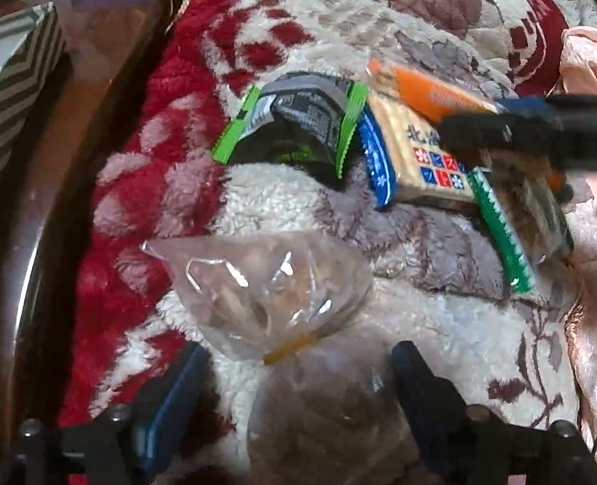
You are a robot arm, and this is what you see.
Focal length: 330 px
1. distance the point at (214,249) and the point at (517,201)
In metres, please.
Close to 0.149 m.
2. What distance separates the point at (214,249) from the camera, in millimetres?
About 119 mm.
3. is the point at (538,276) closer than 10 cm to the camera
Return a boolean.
false
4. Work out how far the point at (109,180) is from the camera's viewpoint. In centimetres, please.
13.0 cm from the camera.
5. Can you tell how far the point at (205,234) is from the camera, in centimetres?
Maybe 12.8 cm.
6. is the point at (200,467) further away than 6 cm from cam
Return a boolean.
true
